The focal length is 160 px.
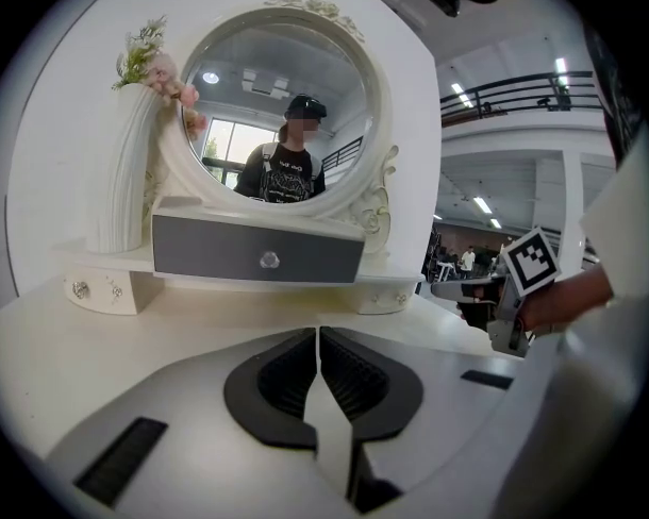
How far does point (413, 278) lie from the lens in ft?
1.065

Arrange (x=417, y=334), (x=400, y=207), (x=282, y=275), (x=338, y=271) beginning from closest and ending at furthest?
1. (x=282, y=275)
2. (x=338, y=271)
3. (x=417, y=334)
4. (x=400, y=207)

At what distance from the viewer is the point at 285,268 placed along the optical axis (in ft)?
0.553

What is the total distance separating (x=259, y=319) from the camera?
9.33 inches

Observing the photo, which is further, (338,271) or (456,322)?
(456,322)

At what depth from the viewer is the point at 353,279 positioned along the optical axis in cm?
21.7

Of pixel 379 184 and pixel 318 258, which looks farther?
pixel 379 184

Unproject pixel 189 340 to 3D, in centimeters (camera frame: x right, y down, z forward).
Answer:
(-16.7, 10.4, 15.3)

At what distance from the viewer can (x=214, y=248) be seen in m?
0.134

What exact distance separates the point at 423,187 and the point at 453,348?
51.0cm

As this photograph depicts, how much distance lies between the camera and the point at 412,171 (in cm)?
43.8

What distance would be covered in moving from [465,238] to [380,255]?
556.7cm

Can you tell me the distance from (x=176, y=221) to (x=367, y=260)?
15.66 inches

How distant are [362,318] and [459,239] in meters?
5.776

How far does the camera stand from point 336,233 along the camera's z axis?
18.8 centimetres

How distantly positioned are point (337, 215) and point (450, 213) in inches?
216.47

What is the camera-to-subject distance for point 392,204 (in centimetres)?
41.7

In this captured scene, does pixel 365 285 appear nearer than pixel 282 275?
No

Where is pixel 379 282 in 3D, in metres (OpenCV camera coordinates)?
(0.100, 0.042, 0.284)

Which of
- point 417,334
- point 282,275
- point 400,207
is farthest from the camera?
point 400,207

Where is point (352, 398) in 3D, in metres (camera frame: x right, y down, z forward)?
(0.016, 0.077, 0.073)

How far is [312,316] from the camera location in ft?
0.924

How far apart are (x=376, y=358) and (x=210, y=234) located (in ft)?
0.528
